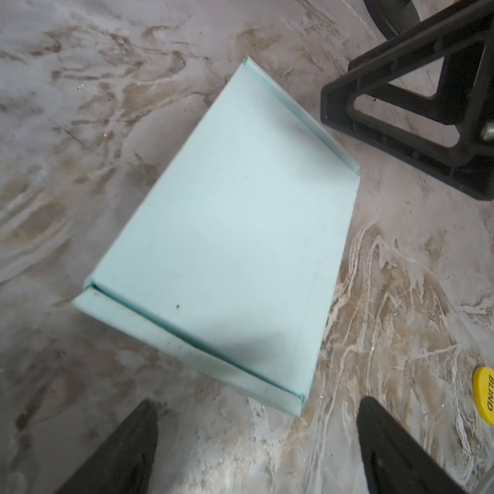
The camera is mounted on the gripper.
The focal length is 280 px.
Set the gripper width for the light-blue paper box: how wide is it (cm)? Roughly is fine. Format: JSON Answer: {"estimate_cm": 10}
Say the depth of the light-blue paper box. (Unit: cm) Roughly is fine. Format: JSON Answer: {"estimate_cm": 12}
